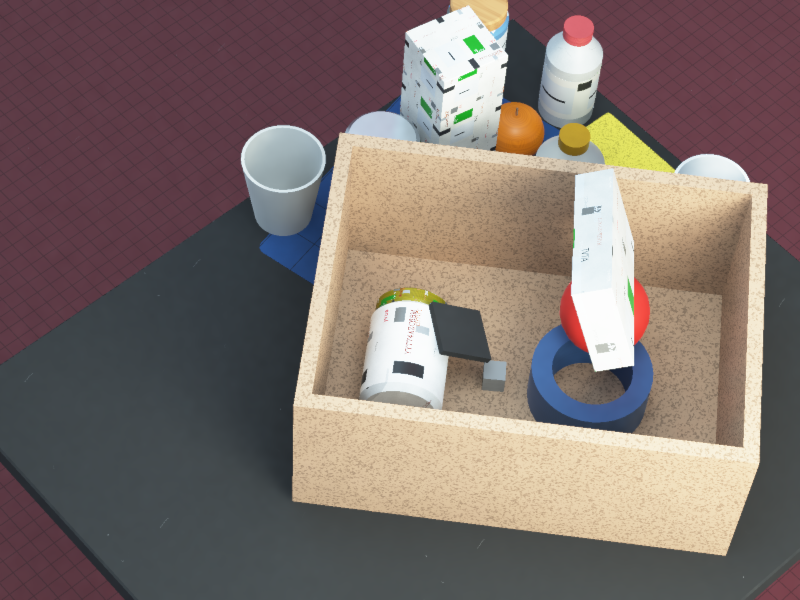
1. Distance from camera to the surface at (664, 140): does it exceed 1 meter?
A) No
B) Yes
B
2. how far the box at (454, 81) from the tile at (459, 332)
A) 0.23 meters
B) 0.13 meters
A
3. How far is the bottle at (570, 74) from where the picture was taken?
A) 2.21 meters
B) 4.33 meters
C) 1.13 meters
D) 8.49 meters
A
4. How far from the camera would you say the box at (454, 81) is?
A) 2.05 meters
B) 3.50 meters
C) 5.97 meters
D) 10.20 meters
A
